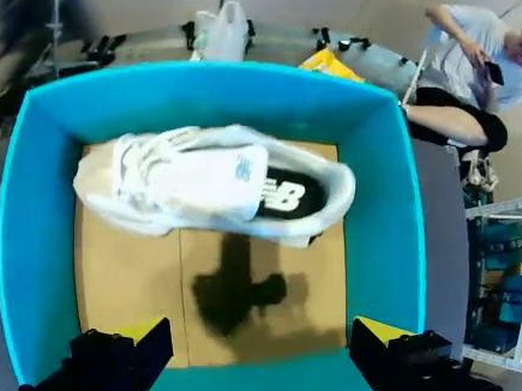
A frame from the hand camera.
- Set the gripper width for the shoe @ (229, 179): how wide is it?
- 8 cm
